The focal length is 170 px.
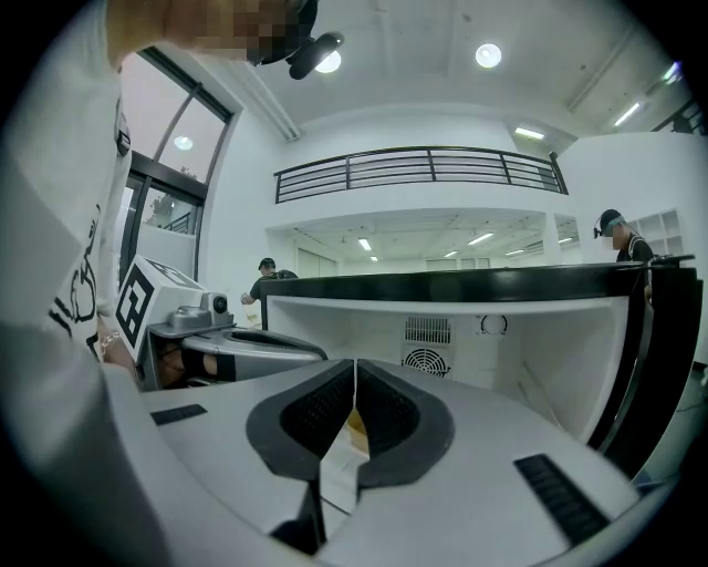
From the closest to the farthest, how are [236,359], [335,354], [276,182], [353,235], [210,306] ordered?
1. [236,359]
2. [210,306]
3. [335,354]
4. [276,182]
5. [353,235]

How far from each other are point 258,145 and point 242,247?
2103 mm

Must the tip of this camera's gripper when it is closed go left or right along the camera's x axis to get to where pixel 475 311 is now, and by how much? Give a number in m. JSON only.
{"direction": "right", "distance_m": 0.085}

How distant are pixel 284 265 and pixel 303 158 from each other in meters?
2.407

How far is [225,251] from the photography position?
224.4cm

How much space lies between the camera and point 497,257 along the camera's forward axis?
13.684ft

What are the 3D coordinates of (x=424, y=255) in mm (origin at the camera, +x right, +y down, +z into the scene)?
(1955, -706, 4591)

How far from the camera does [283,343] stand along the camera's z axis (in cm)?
13.2

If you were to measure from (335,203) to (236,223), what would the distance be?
174.2 centimetres

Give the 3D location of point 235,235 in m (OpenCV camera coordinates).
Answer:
(-2.016, -0.744, 2.406)

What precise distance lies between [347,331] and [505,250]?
18.572ft

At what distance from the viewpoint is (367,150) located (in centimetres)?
272.2

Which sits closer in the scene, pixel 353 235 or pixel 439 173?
pixel 439 173

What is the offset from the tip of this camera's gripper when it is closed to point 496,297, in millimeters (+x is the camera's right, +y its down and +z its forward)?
(95, -42, -19)

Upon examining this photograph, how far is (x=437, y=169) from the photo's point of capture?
8.161ft

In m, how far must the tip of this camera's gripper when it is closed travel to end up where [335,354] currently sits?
0.272

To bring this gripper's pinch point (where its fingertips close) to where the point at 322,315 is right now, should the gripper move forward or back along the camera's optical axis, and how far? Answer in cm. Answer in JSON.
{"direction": "forward", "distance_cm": 21.6}

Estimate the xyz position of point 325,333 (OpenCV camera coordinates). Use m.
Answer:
(-0.061, 0.109, 0.329)

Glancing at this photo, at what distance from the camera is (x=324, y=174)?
295.1cm

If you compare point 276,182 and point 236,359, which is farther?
point 276,182

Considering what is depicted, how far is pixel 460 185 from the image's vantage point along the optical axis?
2.290 meters

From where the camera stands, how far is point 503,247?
12.540 ft

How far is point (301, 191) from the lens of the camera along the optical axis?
306.8cm

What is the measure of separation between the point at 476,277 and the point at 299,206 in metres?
3.391

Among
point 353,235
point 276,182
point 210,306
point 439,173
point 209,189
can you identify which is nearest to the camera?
point 210,306

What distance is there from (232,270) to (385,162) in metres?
3.261

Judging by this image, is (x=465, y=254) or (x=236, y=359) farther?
(x=465, y=254)
